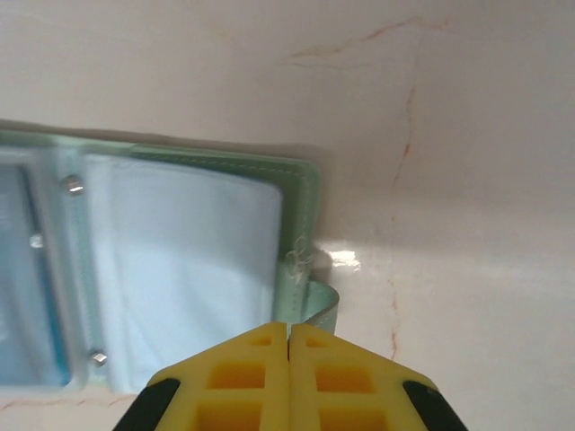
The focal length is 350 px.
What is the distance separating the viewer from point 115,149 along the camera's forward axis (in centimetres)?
11.2

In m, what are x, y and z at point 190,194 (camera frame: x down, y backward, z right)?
(-0.007, -0.113, -0.031)

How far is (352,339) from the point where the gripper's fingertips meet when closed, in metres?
0.052

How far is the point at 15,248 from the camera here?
0.117 meters

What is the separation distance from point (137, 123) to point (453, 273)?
11.8 cm

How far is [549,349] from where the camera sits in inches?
5.37

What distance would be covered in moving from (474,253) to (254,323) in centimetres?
8.1

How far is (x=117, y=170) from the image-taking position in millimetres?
112

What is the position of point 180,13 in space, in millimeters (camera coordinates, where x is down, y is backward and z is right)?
(-57, -98, -30)

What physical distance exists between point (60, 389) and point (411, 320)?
151mm

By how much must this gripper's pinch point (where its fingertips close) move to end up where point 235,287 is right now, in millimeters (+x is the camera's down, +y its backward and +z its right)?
(-9, -28, -19)

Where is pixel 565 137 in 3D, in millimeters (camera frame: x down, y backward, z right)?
(-24, -107, 86)

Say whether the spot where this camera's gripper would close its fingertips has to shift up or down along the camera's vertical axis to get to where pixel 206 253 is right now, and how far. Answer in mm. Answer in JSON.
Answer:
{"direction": "up", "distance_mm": 21}

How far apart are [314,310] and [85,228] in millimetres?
85

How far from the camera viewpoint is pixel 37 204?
4.52 inches

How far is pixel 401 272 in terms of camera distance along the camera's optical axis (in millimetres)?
126

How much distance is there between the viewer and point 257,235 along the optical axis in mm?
117

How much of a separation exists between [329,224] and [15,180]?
102mm

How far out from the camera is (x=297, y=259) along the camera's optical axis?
123 millimetres

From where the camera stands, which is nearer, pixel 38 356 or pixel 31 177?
pixel 31 177

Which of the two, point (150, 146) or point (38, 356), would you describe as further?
point (38, 356)

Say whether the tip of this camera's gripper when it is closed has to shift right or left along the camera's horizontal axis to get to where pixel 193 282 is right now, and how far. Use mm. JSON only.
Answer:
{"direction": "left", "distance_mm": 33}

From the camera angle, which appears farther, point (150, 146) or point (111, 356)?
point (111, 356)

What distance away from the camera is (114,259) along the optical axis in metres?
0.121

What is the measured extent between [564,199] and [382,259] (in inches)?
2.43
